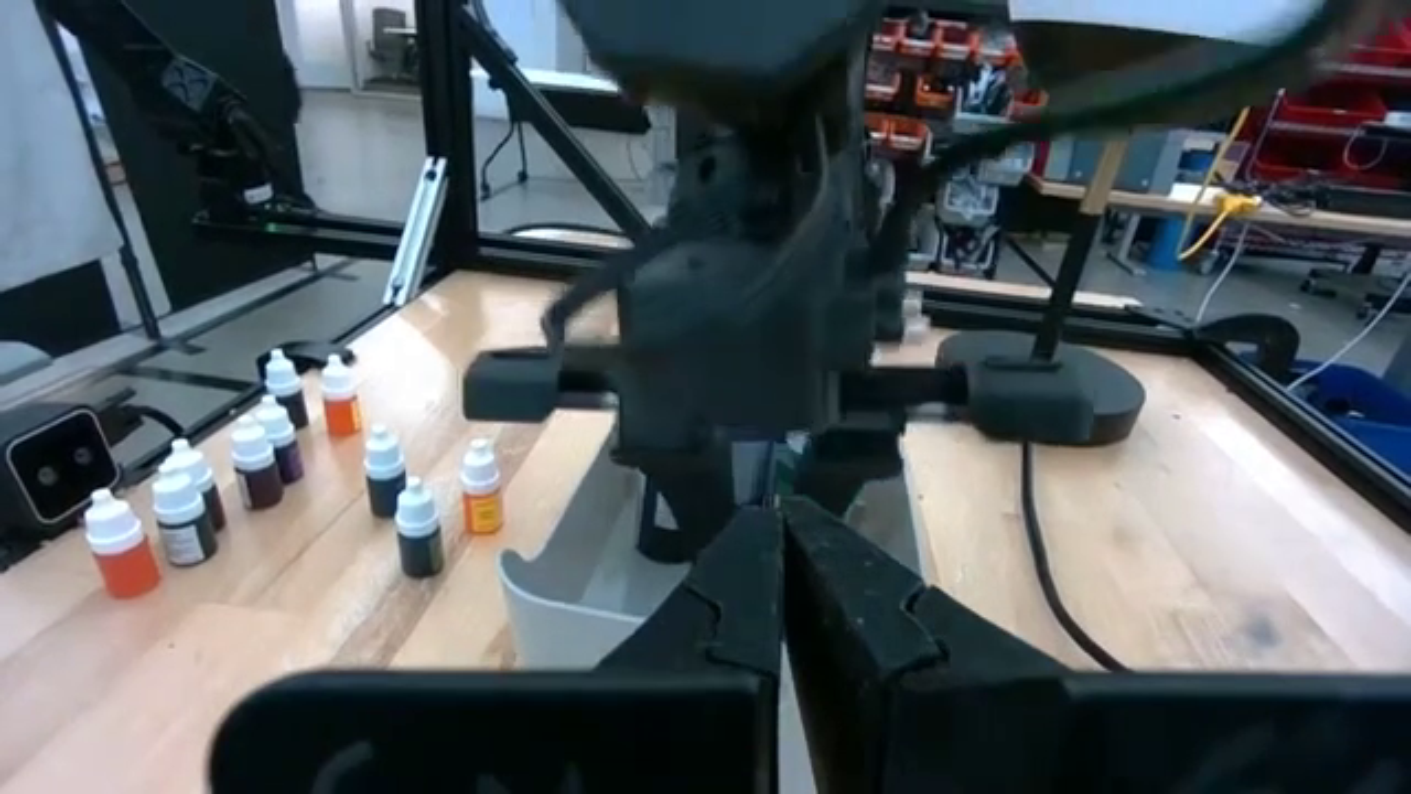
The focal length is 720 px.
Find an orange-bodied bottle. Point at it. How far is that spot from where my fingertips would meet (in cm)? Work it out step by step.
Where the fingertips would meet: at (779, 523), depth ≈ 10.9 cm
Orange-bodied bottle: at (120, 543), depth ≈ 29.5 cm
Ahead = object depth - fingertip depth = 29.5 - 10.9 = 18.6 cm
Right of the fingertips ≈ -25.5 cm
Down from the fingertips ≈ 4.1 cm
Straight-line distance = √(ahead² + right² + down²) = √(18.6² + (-25.5)² + 4.1²) = 31.8 cm
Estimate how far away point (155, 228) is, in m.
2.266
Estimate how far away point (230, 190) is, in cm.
70.7
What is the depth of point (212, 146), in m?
0.677
